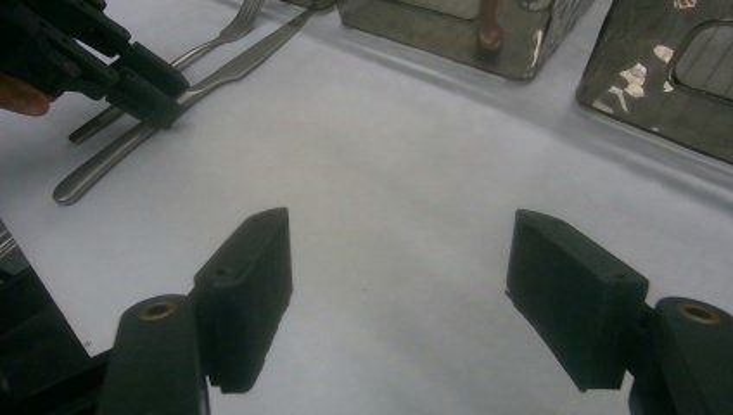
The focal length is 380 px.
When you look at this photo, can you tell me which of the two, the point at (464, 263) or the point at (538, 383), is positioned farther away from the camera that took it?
the point at (464, 263)
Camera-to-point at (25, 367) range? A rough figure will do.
250 mm
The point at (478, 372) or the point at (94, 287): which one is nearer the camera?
the point at (478, 372)
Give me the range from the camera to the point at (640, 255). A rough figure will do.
161 mm
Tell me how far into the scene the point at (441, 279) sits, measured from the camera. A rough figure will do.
169 mm
